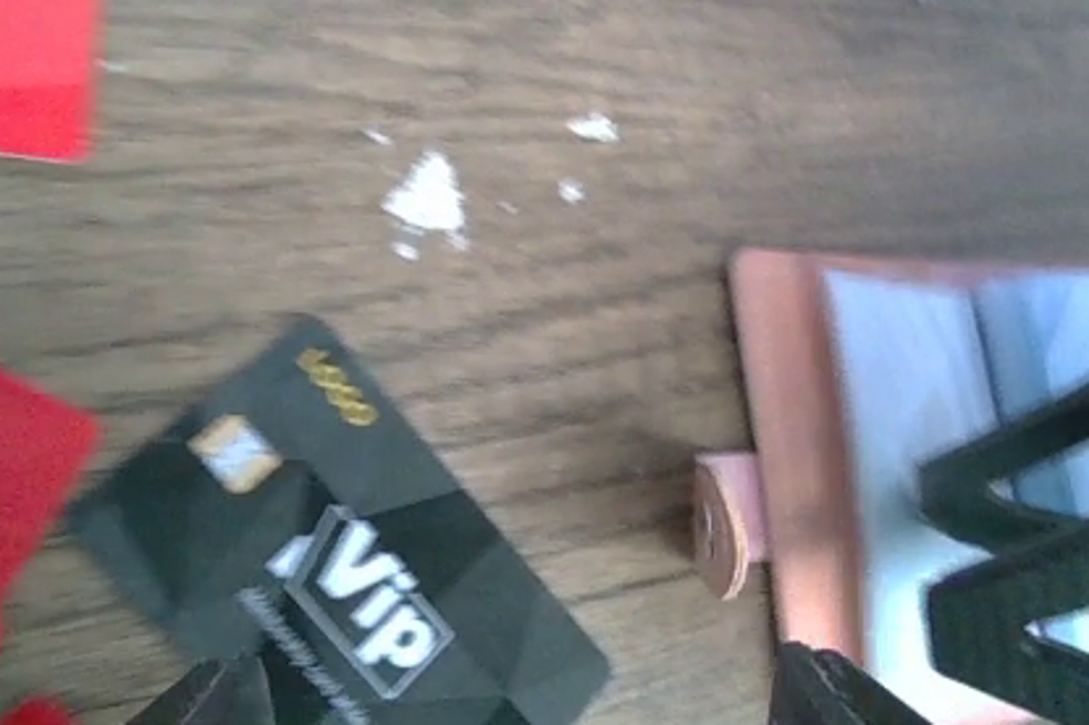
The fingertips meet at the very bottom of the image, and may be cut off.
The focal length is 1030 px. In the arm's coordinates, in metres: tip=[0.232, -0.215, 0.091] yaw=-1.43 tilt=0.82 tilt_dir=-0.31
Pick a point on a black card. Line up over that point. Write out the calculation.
Black card: pixel (287, 526)
Going straight down, the gripper lands at: (310, 683)
Error right in the image ≈ -0.006 m
Error up in the image ≈ 0.025 m
Image right, in the arm's axes = (cos(yaw), sin(yaw)) = (cos(-1.43), sin(-1.43)) = (0.140, -0.990)
Image up, in the arm's axes = (-sin(yaw), cos(yaw)) = (0.990, 0.140)
Move = error right × image right + error up × image up = -0.006 × (0.140, -0.990) + 0.025 × (0.990, 0.140) = (0.024, 0.009) m
Target = tip + move = (0.232, -0.215) + (0.024, 0.009) = (0.256, -0.206) m
Length of the move = √(0.024² + 0.009²) = 0.026 m
Lined up before the move (within 0.02 m)? 0.026 ≥ 0.02, so no
